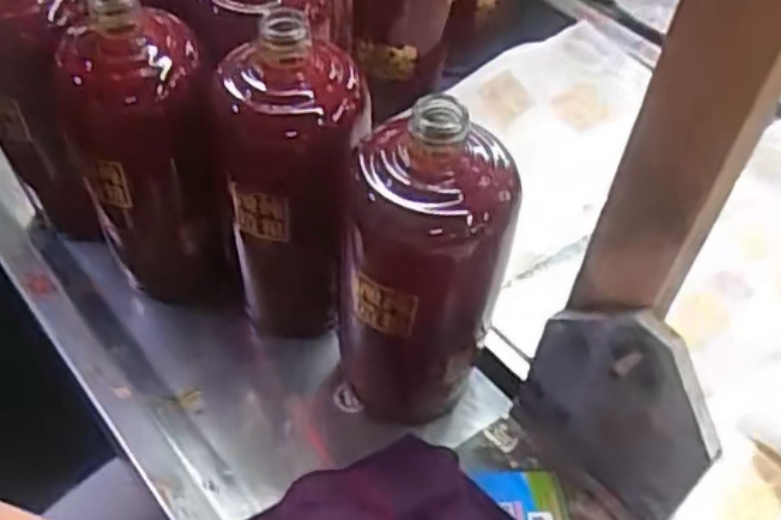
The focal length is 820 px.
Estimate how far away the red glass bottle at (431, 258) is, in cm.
40.9
